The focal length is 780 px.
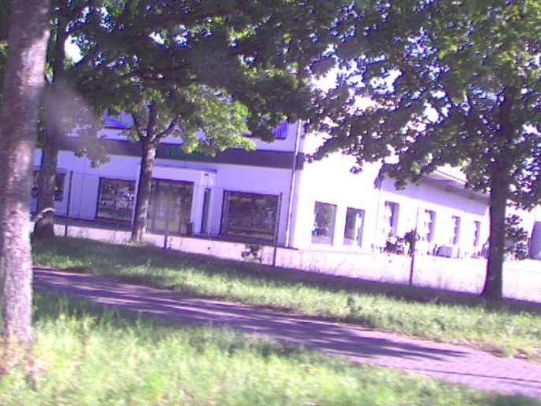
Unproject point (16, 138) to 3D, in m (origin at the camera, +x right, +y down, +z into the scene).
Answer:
(-1.81, -0.43, 5.52)

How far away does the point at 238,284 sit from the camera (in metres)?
13.1

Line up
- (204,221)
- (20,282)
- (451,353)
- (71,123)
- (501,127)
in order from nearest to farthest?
(20,282) → (451,353) → (501,127) → (71,123) → (204,221)

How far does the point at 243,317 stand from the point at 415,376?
11.8 feet

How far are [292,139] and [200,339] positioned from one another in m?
28.3

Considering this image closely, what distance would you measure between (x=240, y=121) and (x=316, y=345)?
13666 mm

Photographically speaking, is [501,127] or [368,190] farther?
[368,190]

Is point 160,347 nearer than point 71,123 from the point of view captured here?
Yes

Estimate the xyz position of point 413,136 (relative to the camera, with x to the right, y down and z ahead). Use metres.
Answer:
(2.86, -1.27, 15.76)

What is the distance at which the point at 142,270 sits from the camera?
13.2 m

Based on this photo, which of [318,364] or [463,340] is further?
[463,340]

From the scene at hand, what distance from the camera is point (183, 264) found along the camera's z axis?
16.4m

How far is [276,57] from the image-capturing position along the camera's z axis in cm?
1381

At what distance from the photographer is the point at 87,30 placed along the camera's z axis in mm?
16763

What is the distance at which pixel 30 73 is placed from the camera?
18.0 feet

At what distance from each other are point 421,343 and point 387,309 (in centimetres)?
255

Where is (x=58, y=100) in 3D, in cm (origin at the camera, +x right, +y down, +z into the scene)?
(-441, -203, 1619)

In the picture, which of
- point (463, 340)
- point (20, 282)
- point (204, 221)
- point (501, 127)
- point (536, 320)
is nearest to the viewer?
point (20, 282)

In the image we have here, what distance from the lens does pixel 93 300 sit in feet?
32.4

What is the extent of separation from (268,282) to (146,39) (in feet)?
16.8

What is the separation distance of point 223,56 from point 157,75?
2.59 m

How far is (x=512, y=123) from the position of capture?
15081 mm

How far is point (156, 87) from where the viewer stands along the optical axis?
18.5 m
